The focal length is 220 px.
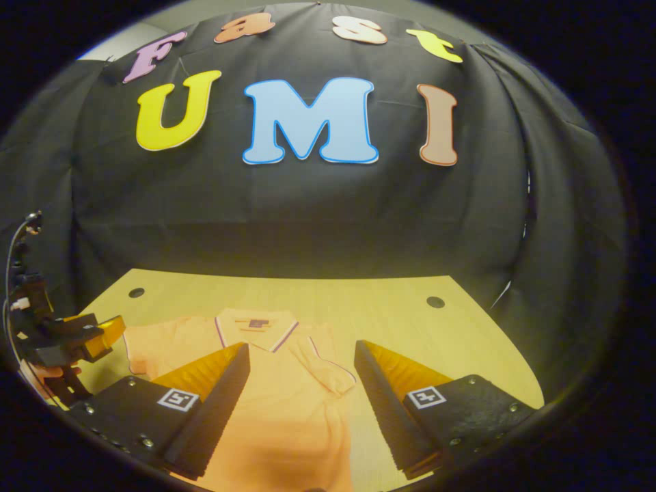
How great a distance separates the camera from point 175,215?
508 millimetres

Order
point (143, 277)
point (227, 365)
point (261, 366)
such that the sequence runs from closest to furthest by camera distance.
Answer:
point (227, 365) < point (261, 366) < point (143, 277)

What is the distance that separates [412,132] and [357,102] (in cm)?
17.5

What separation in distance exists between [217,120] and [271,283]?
1.773ft

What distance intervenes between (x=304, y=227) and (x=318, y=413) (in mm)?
477

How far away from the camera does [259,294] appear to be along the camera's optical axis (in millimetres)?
514

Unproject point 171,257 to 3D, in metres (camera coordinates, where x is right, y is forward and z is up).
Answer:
(-0.478, 0.547, -0.037)

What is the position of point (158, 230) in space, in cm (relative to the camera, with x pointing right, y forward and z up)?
(-50.7, 51.3, 5.8)

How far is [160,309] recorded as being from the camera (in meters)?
0.387

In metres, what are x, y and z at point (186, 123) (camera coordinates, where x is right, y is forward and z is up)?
(-0.377, 0.419, 0.399)

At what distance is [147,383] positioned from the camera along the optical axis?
53 mm

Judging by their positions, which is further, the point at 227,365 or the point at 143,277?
the point at 143,277

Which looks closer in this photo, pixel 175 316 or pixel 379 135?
pixel 175 316

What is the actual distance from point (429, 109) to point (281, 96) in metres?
0.415

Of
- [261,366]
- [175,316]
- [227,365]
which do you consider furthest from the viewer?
[175,316]

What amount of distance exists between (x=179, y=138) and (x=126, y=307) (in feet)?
1.793

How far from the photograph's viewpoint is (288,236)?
57.2 centimetres

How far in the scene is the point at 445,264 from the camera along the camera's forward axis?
0.656 m

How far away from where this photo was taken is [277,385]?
274 mm

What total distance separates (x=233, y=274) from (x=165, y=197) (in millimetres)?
335

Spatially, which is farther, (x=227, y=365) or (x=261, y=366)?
(x=261, y=366)

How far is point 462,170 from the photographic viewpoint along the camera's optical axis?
537 mm

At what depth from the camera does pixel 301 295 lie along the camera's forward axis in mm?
530
